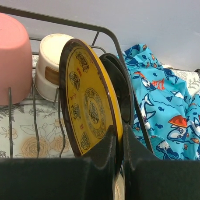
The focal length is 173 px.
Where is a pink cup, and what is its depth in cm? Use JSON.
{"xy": [3, 57], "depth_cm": 18.1}
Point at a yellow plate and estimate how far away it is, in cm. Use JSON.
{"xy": [89, 100], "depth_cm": 18.1}
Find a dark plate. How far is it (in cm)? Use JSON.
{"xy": [118, 89], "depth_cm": 21.5}
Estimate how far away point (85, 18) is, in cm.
32.3
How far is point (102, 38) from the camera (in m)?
0.377
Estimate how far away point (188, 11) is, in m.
0.372
